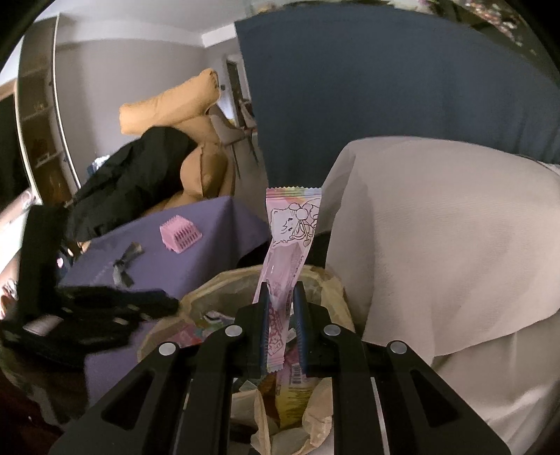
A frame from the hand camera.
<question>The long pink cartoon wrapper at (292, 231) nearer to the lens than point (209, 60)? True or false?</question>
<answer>true</answer>
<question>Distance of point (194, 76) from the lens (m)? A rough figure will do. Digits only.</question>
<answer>2.96</answer>
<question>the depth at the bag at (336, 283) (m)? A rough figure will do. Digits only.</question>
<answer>0.25</answer>
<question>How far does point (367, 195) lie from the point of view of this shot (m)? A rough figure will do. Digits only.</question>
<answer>0.16</answer>
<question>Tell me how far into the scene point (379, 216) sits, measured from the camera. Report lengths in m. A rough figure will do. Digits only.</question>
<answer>0.14</answer>
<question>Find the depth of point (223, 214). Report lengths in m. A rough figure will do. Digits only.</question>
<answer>0.45</answer>
